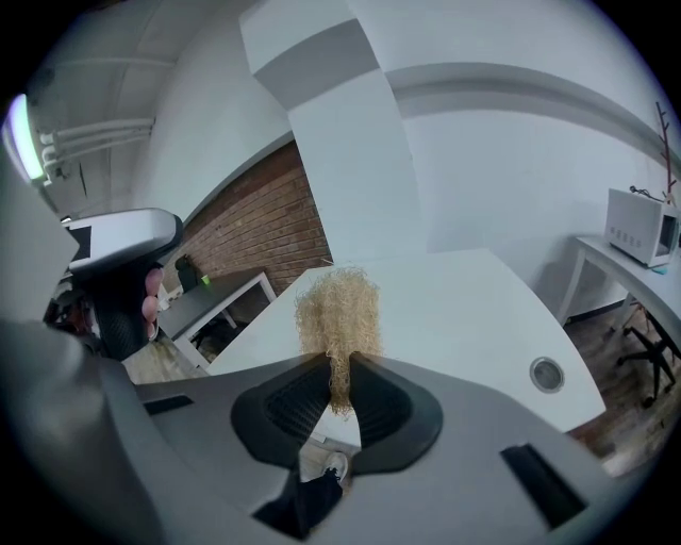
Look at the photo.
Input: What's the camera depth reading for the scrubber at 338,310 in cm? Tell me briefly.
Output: The scrubber at 338,310 sits about 11 centimeters away.
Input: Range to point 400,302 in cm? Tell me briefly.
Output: Roughly 39 centimeters from the viewpoint.
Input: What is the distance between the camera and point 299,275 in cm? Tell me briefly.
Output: Depth: 108 centimeters.
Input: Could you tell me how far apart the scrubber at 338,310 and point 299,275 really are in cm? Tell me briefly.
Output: approx 102 centimeters
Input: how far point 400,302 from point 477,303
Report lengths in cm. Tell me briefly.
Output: Close to 18 centimeters.
